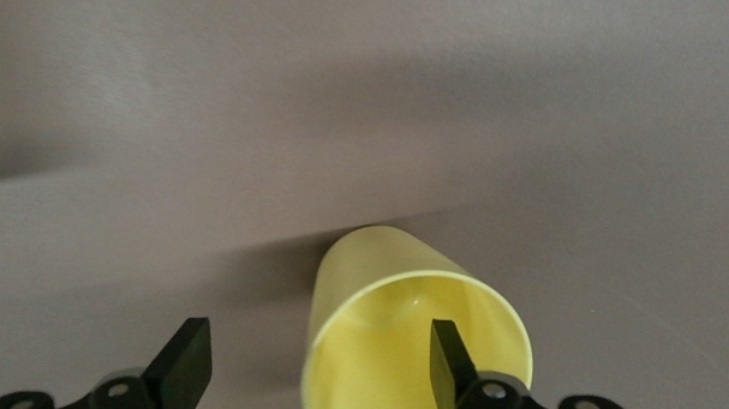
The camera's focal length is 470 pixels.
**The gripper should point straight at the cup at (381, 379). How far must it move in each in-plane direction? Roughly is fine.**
right by 24mm / down by 25mm

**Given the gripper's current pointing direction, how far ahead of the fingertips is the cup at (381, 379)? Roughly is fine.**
30mm

